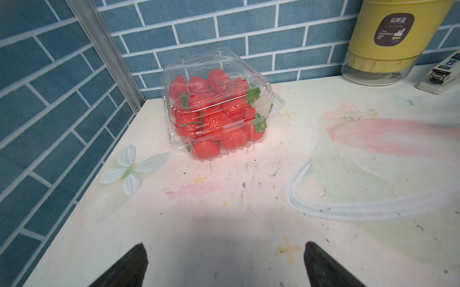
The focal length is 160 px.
Question: Would the gripper still be short of the strawberry box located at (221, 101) after advancing 80 millimetres in the direction it points?
Answer: yes

Question: Vertical offset of the small round label w.r.t. gripper axis, gripper frame. Answer in millimeters. Just the number. Use signs: + is down.
Answer: -139

Question: Distance the end effector must still advance to come level with the small round label? Answer in millimeters. Just the number.
Answer: 234

Question: need the TCP aimed at the strawberry box, camera frame up or down?
Answer: up

Question: Is the small round label to the gripper's left or to its right?
Answer: right

